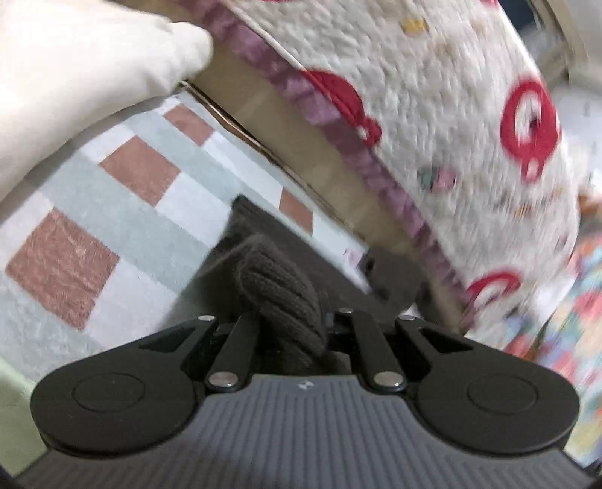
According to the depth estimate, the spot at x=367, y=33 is 0.34 meters from the camera.
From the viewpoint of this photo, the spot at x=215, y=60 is 0.37 meters away.
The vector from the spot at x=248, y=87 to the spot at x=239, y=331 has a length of 0.42 meters.
